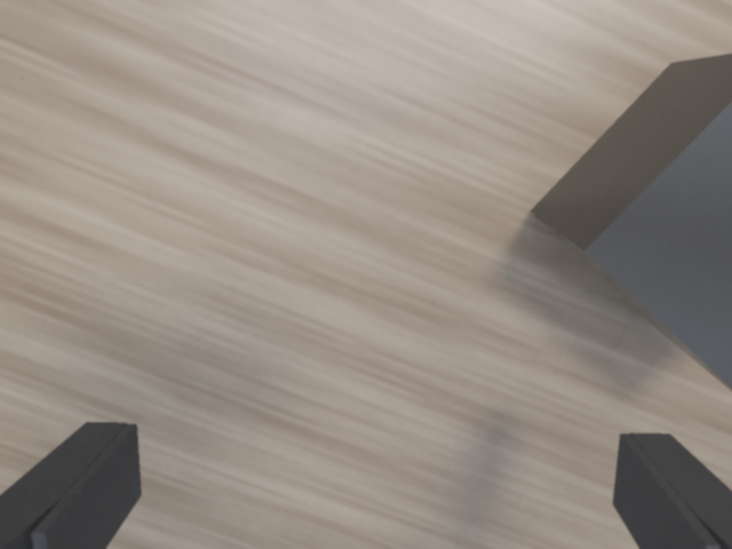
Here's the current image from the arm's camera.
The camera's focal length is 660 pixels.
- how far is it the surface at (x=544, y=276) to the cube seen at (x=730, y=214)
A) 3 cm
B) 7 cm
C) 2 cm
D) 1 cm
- B)
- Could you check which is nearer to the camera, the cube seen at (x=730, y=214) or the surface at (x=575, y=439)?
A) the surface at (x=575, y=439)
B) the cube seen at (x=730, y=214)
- B)
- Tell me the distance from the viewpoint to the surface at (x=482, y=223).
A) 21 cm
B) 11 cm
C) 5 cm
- A)
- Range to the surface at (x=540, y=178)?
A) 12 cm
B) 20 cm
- B)
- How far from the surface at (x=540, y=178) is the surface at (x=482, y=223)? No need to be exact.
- 2 cm
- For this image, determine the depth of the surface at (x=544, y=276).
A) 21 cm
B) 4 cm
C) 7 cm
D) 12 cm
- A)
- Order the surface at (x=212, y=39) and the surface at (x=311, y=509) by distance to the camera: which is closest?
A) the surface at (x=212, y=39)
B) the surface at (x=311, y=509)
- A)
